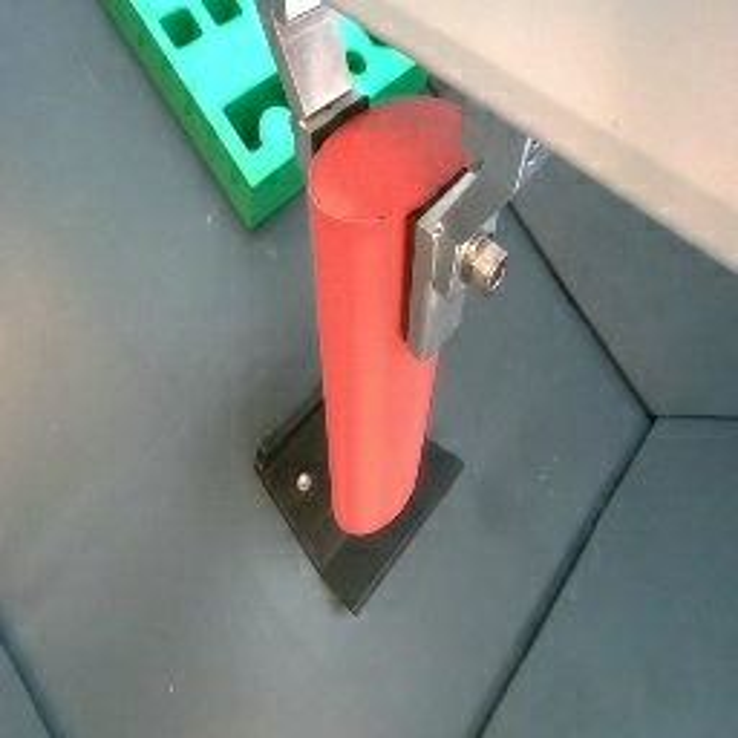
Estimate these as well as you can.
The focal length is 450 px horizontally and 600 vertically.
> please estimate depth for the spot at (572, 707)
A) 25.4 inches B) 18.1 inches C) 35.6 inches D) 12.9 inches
D
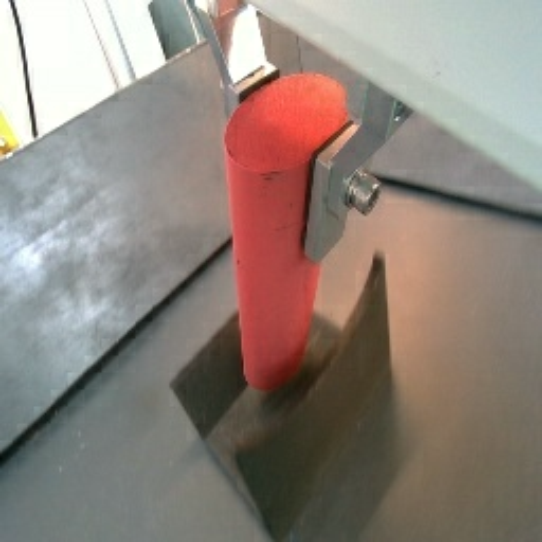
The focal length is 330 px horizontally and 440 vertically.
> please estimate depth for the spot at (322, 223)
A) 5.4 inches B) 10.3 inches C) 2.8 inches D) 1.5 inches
A
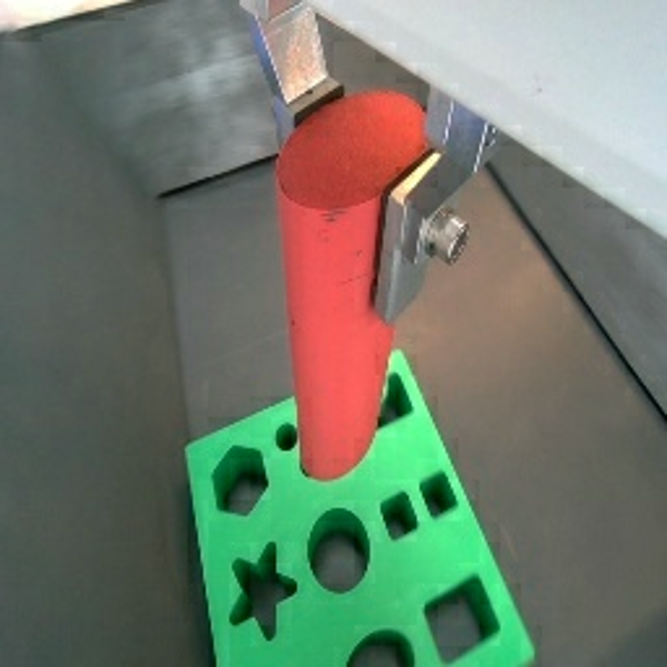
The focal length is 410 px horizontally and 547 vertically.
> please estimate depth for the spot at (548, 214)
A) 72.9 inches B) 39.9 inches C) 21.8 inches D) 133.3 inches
C
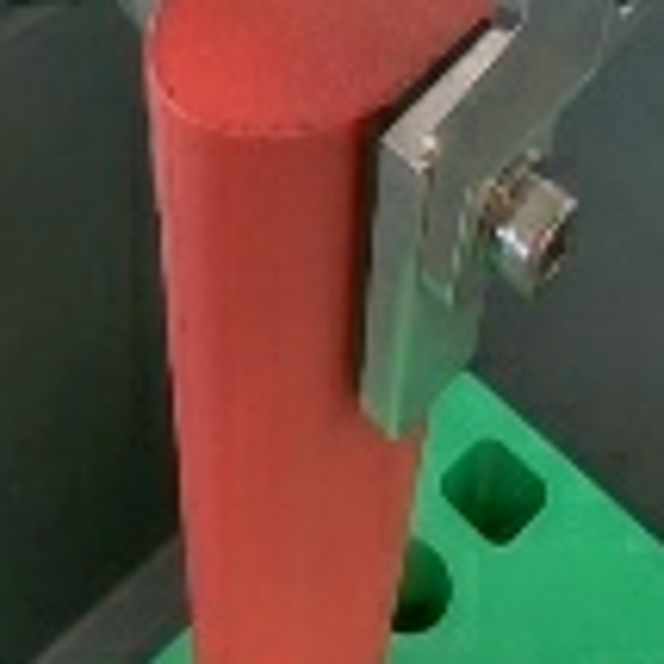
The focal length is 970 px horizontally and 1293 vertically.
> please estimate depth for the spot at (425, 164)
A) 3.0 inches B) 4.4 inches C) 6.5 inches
B
